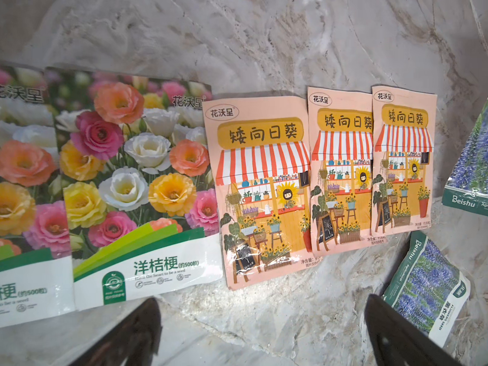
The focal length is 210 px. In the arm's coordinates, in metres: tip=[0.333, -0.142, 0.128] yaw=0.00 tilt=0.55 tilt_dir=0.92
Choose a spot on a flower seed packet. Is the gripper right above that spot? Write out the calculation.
Flower seed packet: pixel (22, 238)
Going straight down, the gripper lands at: (224, 242)
Offset right in the image ~ -0.147 m
Offset up in the image ~ 0.017 m
Image right, in the arm's axes = (cos(yaw), sin(yaw)) = (cos(0.00), sin(0.00)) = (1.000, 0.000)
Image up, in the arm's axes = (-sin(yaw), cos(yaw)) = (0.000, 1.000)
Move = offset right * image right + offset up * image up = -0.147 * (1.000, 0.000) + 0.017 * (0.000, 1.000) = (-0.147, 0.017) m
Target = tip + move = (0.333, -0.142) + (-0.147, 0.017) = (0.186, -0.125) m
Length of the move = sqrt((-0.147)**2 + 0.017**2) = 0.148 m
Lined up (within 0.02 m)? 0.148 >= 0.02, so no
